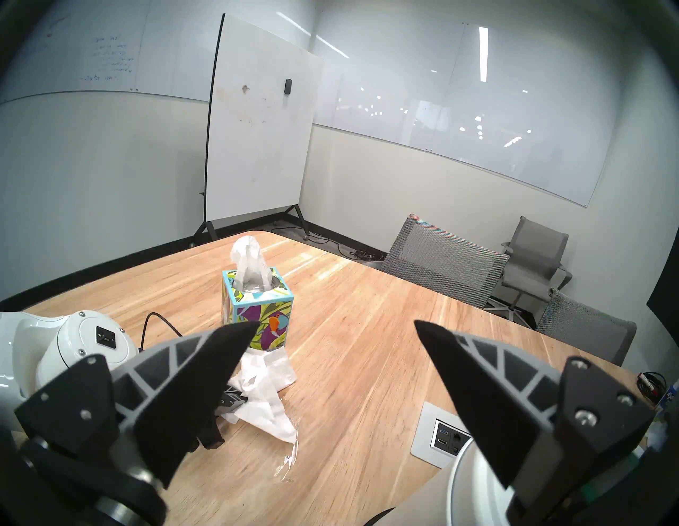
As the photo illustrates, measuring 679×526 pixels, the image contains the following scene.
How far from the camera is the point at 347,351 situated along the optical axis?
1.815 ft

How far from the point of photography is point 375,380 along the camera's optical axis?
49.7 cm

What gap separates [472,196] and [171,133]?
247.6 centimetres

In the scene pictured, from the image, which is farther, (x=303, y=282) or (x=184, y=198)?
(x=184, y=198)

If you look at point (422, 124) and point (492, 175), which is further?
point (422, 124)

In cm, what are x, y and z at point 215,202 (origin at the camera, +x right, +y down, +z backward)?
(-94.1, -43.2, -195.4)

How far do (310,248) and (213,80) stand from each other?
1.405 meters

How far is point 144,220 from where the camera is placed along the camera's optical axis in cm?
176.7

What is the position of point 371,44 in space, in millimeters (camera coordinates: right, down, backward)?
(339, -2013, -2184)

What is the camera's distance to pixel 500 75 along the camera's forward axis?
1.809 m

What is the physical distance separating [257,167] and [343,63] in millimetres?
1374

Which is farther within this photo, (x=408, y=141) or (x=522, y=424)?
(x=408, y=141)

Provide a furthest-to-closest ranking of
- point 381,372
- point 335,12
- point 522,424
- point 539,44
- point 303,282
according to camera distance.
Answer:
point 335,12 > point 539,44 > point 303,282 > point 381,372 > point 522,424

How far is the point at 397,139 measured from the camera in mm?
2345

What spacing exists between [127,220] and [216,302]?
1.642 meters

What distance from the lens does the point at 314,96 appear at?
7.853 ft

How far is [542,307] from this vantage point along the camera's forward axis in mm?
2101

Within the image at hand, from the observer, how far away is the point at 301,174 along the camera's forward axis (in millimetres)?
2761

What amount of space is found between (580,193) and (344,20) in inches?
106.12

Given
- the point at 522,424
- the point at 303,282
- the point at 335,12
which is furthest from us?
the point at 335,12

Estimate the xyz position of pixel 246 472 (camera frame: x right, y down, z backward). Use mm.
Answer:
(-121, 291, -301)

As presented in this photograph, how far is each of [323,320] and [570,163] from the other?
242.6 cm

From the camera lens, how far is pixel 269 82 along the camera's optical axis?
1.881 metres
